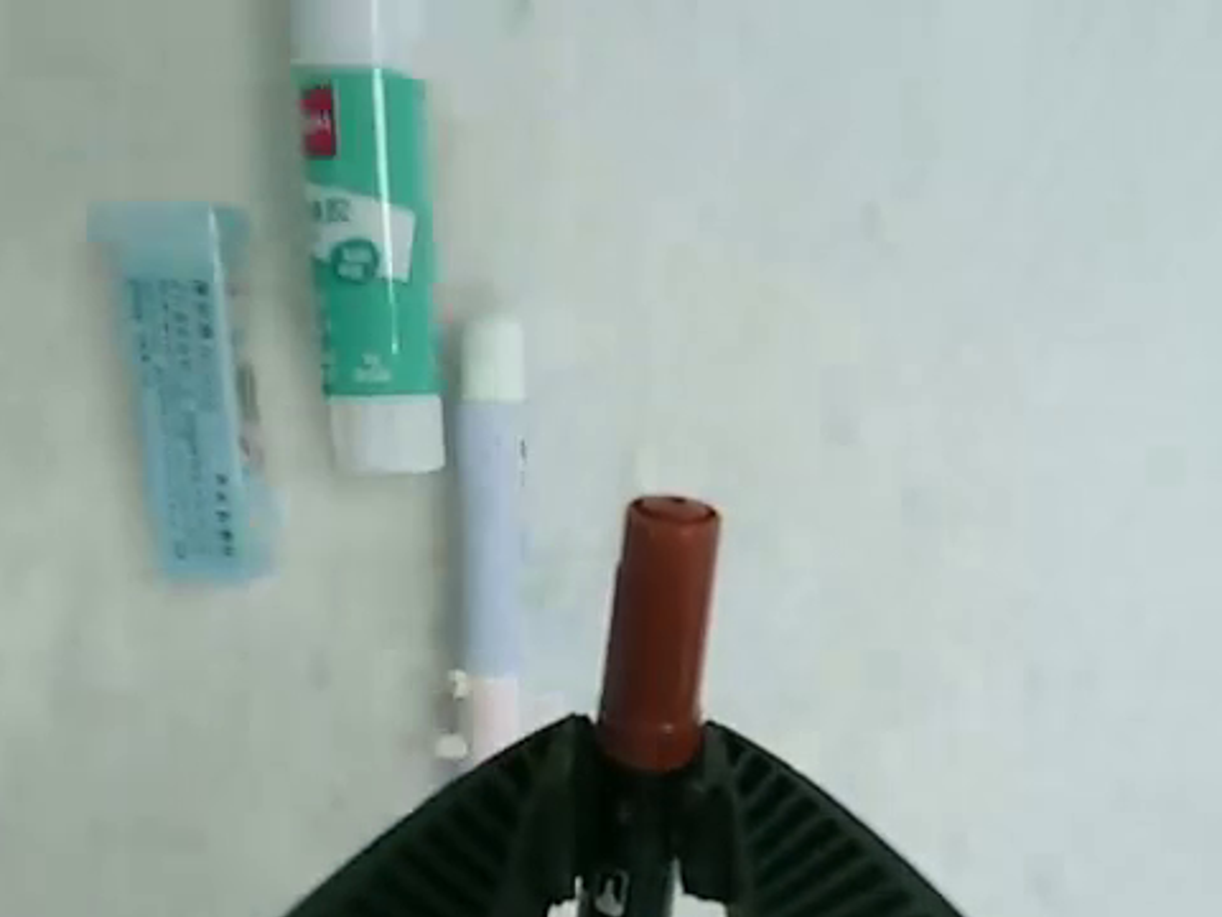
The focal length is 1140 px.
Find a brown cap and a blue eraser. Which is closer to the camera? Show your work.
Brown cap: pixel (663, 622), depth ≈ 12.8 cm
Blue eraser: pixel (192, 390), depth ≈ 22.0 cm
Depths: 12.8 < 22.0
Closer: brown cap
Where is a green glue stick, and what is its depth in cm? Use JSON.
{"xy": [365, 240], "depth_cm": 20.7}
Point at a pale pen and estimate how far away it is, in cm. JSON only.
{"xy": [490, 495], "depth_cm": 23.9}
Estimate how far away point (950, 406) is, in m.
0.25
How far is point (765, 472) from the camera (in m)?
0.25
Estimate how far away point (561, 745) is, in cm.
13.1
